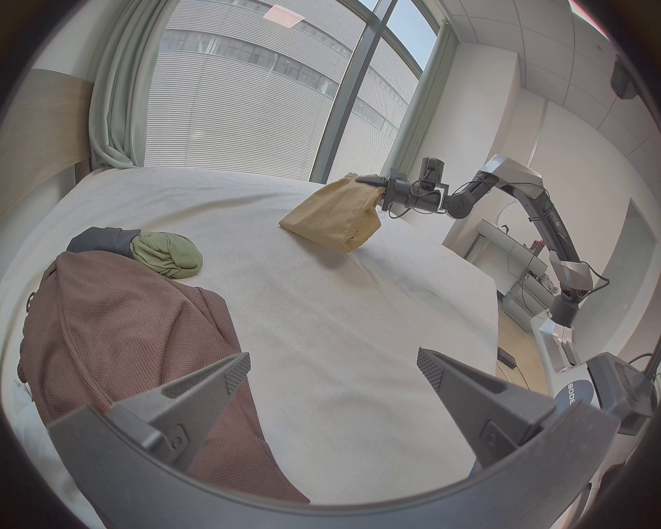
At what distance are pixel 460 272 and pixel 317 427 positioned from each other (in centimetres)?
85.8

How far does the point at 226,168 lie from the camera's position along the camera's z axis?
1.011 meters

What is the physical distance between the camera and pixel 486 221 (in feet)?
5.554

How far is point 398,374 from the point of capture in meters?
0.227

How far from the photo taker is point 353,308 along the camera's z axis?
321 mm

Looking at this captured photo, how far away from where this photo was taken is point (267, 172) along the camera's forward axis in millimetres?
1223

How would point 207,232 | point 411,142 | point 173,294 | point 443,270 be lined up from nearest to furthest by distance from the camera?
point 173,294 → point 207,232 → point 443,270 → point 411,142

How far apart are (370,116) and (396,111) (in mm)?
380

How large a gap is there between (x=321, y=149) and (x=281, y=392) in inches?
64.20

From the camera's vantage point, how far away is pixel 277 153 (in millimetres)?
1184

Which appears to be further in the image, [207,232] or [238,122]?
[238,122]

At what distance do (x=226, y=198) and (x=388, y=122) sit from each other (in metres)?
1.786

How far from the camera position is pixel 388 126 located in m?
1.480

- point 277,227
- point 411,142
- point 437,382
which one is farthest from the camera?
point 411,142

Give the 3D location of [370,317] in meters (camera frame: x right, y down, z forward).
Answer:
(0.072, 0.096, 0.313)

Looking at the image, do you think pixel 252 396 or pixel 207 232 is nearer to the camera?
pixel 252 396

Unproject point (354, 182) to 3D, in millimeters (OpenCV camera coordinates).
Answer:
(60, -207, 420)

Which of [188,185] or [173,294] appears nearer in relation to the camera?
[173,294]

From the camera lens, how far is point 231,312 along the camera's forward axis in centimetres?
22.8

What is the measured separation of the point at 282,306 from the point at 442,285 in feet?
1.715

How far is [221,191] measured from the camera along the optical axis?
574mm

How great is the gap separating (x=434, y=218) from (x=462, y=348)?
74.96 inches

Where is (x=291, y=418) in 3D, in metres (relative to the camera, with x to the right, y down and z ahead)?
(-0.040, 0.159, 0.147)
